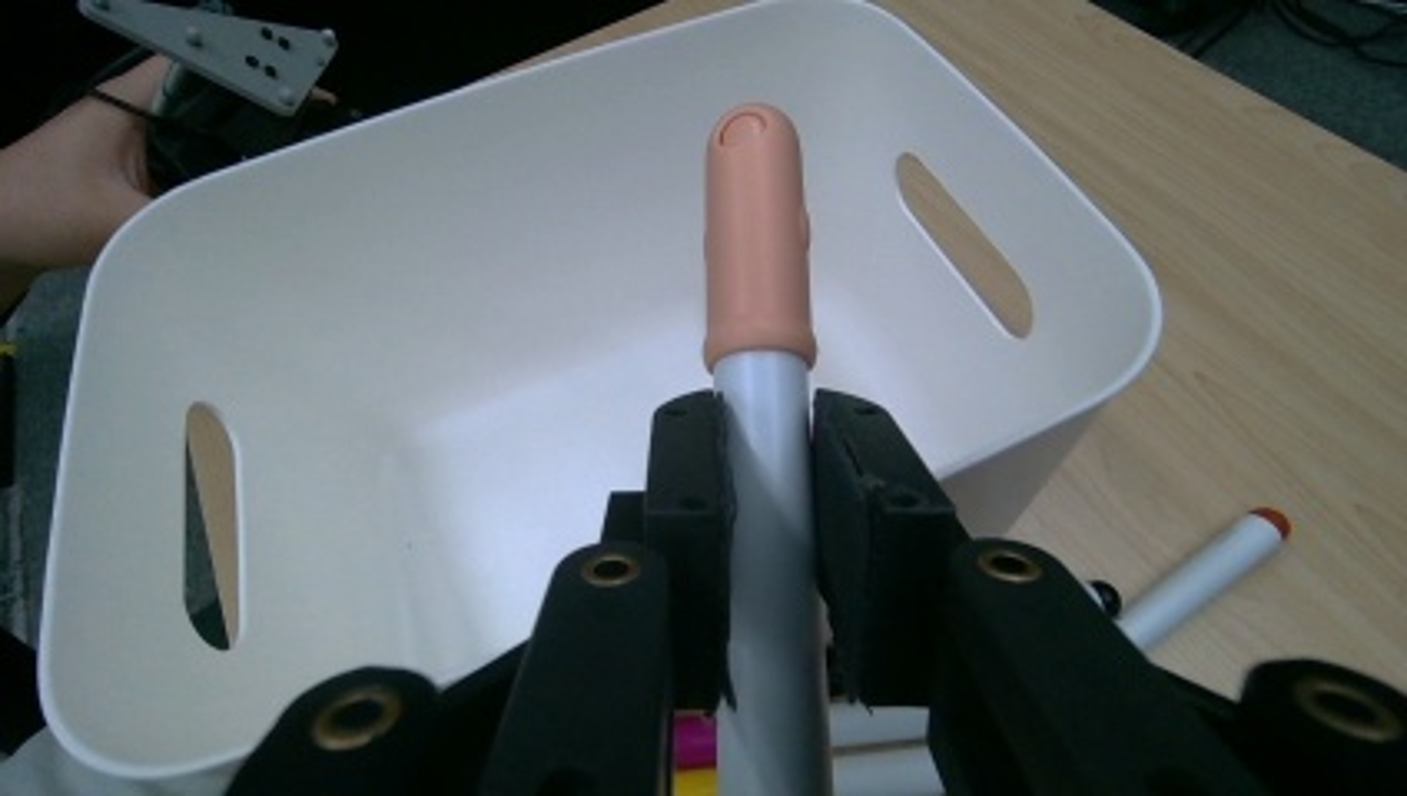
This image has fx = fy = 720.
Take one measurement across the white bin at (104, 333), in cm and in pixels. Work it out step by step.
Actual size ≈ 26.0 cm
Opposite edges: (50, 538), (1077, 185)
Apparent size = √((1077 - 50)² + (538 - 185)²) = 1086 px
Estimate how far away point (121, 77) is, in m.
0.325
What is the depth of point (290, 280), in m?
0.257
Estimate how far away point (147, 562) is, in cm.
18.5
